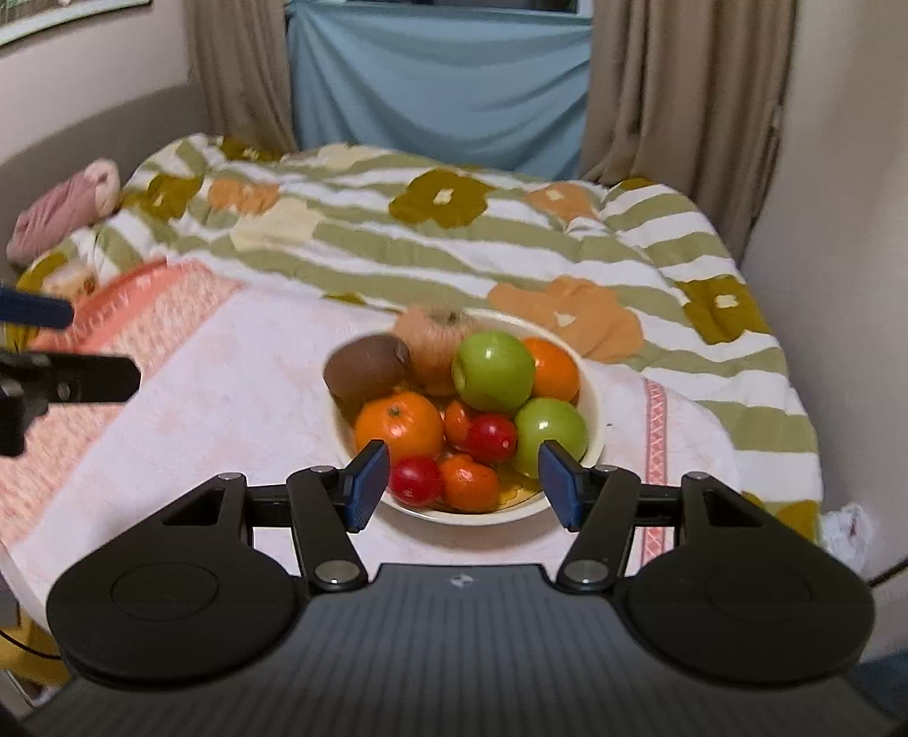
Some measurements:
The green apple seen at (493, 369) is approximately 0.052 m in width.
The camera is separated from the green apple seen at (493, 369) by 0.250 m.
